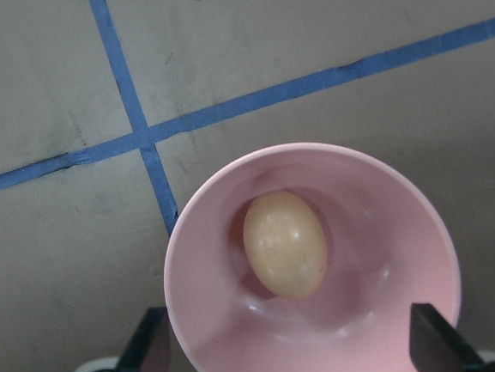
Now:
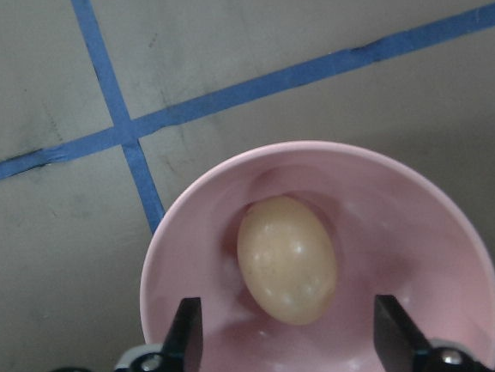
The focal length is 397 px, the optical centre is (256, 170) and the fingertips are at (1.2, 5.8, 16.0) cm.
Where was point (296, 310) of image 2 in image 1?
[294, 286]
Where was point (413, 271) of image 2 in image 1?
[392, 253]
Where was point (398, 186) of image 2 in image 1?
[378, 179]
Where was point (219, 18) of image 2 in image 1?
[225, 40]
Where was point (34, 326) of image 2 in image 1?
[56, 314]
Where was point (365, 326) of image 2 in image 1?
[352, 300]
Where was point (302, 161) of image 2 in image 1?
[298, 160]
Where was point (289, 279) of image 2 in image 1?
[288, 260]
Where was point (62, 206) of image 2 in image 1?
[84, 204]
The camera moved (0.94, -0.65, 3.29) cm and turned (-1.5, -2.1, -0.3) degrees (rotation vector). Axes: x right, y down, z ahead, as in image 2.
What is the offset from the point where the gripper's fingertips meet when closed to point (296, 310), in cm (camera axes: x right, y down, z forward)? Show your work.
Same point in image 1: (294, 286)
Lens distortion: small
Corrected for the turn = (294, 286) rotated by (1.5, 2.1, 0.3) degrees = (308, 275)
Shift in y = 275 − 310 = -35 px
Pixels from centre = 275 − 170 = 105 px
Depth = (focal length × move down − pixels from centre × move ahead) ÷ shift = (397 × (-0.65) − 105 × 3.29) ÷ (-35) = (-258.05 − 345.45) ÷ (-35) = -603.5 ÷ (-35) = 17.2 cm
Right of the camera = (x − centre x) × depth ÷ focal length = (296 − 256) × 17.2 ÷ 397 = 1.7 cm
Down from the camera = (y − centre y) × depth ÷ focal length = (310 − 170) × 17.2 ÷ 397 = 6.1 cm
Offset = (right, down, depth) − fingertips = (1.7, 6.1, 17.2) − (1.2, 5.8, 16.0) = (0.5, 0.3, 1.2) cm
Would closing now pinch that exact spot? maybe
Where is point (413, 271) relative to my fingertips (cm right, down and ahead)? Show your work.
Same point in image 1: (392, 253)
Lens distortion: small
Corrected for the turn = (392, 253) rotated by (1.5, 2.1, 0.3) degrees = (407, 244)
Shift in y = 244 − 271 = -27 px
Pixels from centre = 244 − 170 = 74 px
Depth = (focal length × move down − pixels from centre × move ahead) ÷ shift = (397 × (-0.65) − 74 × 3.29) ÷ (-27) = (-258.05 − 243.46) ÷ (-27) = -501.51 ÷ (-27) = 18.6 cm
Right of the camera = (x − centre x) × depth ÷ focal length = (413 − 256) × 18.6 ÷ 397 = 7.4 cm
Down from the camera = (y − centre y) × depth ÷ focal length = (271 − 170) × 18.6 ÷ 397 = 4.7 cm
Offset = (right, down, depth) − fingertips = (7.4, 4.7, 18.6) − (1.2, 5.8, 16.0) = (6.2, -1.1, 2.6) cm
Would closing now pinch that exact spot? no
